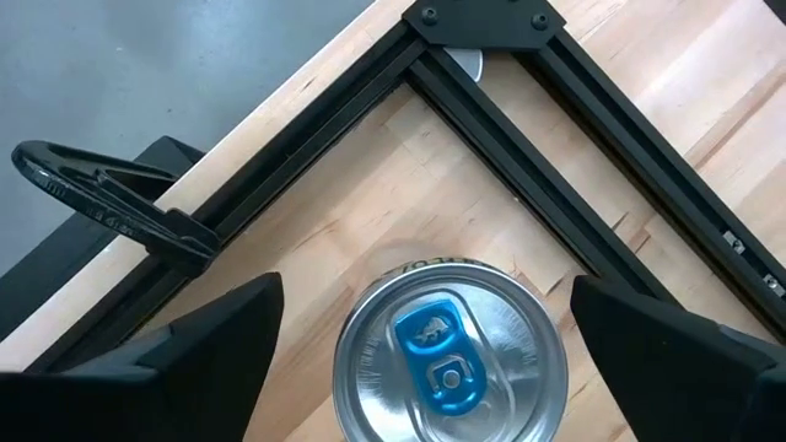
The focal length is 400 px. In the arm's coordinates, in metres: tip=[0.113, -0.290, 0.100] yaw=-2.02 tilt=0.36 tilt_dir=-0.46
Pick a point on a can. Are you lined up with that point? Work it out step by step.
Can: pixel (448, 356)
Going straight down, the gripper lands at: (439, 288)
Error right in the picture ≈ 0.000 m
Error up in the picture ≈ -0.012 m
Picture right, in the arm's axes = (cos(yaw), sin(yaw)) = (cos(-2.02), sin(-2.02)) = (-0.434, -0.901)
Picture up, in the arm's axes = (-sin(yaw), cos(yaw)) = (0.901, -0.434)
Move = error right × picture right + error up × picture up = 0.000 × (-0.434, -0.901) + (-0.012) × (0.901, -0.434) = (-0.011, 0.005) m
New position = tip + move = (0.113, -0.290) + (-0.011, 0.005) = (0.102, -0.285) m
Distance to move = √((-0.011)² + 0.005²) = 0.012 m
Lined up (within 0.02 m)? 0.012 < 0.02, so yes
